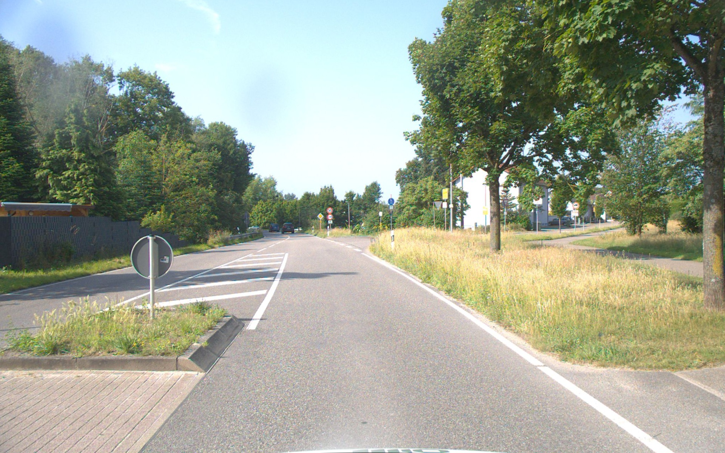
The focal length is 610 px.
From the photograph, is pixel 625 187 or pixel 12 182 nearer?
pixel 12 182

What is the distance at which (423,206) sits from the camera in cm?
6210

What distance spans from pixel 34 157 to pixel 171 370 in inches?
1084

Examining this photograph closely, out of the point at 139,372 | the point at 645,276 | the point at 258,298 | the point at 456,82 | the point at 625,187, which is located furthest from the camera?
the point at 625,187

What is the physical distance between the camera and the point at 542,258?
48.3 ft

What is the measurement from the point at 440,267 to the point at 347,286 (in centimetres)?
285

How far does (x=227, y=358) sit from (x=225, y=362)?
0.68 ft

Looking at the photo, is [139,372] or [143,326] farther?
[143,326]

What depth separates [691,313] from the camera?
7848 mm

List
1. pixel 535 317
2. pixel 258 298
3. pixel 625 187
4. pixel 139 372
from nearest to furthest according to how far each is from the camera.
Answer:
pixel 139 372 → pixel 535 317 → pixel 258 298 → pixel 625 187

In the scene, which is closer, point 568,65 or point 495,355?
point 495,355

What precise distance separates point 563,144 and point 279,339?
52.6 feet

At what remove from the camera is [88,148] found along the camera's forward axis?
2903cm

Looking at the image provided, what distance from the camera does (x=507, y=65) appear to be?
366 inches

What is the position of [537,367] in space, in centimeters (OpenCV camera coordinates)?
(169, 138, 610)

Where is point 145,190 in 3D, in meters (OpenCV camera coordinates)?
(-14.69, -2.04, 40.08)

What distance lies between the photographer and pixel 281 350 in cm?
686

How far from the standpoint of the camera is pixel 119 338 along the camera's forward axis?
638 cm

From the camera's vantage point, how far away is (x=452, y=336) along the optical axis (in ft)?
25.5

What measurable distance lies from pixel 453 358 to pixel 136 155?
37.7 m

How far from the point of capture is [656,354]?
6.40 m

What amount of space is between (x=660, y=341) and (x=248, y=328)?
5.01m

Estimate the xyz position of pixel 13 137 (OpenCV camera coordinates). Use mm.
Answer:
(-16381, -3763, 28158)
